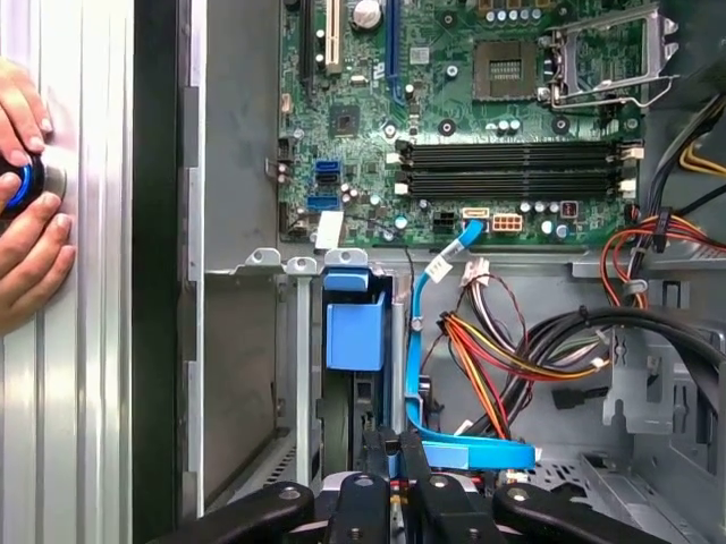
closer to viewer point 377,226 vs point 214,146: point 214,146
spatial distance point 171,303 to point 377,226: 17.3 cm
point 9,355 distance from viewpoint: 38.0 cm
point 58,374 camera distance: 37.5 cm
